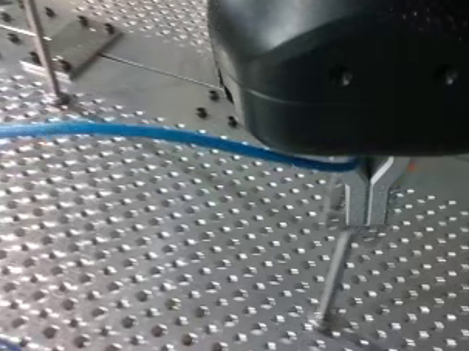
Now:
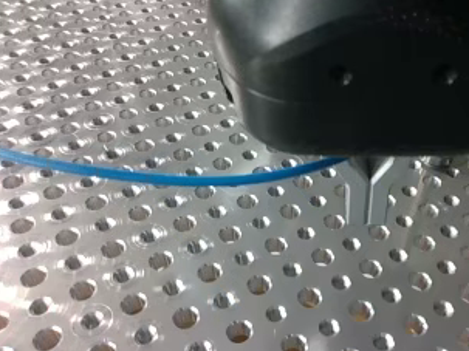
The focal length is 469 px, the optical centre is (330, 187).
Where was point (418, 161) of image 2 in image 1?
[306, 323]
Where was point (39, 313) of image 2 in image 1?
out of view
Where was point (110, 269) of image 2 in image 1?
out of view
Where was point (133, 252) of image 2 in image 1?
out of view
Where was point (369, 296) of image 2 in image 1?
out of view
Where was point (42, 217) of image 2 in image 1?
out of view
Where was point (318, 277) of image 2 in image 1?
out of view
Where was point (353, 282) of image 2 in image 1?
out of view
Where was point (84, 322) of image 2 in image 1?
out of view
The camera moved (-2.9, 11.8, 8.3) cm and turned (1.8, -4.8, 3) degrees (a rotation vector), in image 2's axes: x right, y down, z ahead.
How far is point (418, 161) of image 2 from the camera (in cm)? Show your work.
Same point in image 1: (306, 323)
Lens distortion: small
Without the rotation = (306, 323) rotated by (-1.8, 4.8, -3) degrees = (353, 339)
Shift in y = 339 - 161 = 178 px
Pixels from centre = 339 - 187 = 152 px
Depth = (focal length * move down - pixels from centre * move ahead) / shift = (469 * 11.8 - 152 * 8.3) / 178 = (5534.2 - 1261.6) / 178 = 4272.6 / 178 = 24.0 cm
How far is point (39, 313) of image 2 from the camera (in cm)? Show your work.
Same point in image 1: out of view, so can't triangulate
Depth: about 16.6 cm
